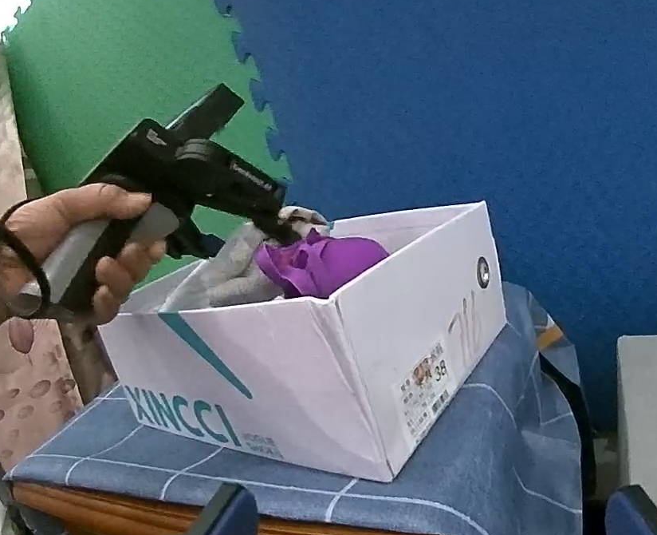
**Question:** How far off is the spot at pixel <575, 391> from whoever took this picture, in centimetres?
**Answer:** 50.5

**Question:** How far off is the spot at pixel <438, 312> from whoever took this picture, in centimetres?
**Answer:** 32.6

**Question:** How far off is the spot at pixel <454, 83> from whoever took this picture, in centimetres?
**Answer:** 52.6

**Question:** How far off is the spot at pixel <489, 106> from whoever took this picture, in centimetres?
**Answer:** 51.7

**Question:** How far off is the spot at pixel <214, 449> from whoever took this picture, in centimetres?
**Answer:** 35.5

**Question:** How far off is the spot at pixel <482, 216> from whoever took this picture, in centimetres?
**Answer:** 39.8

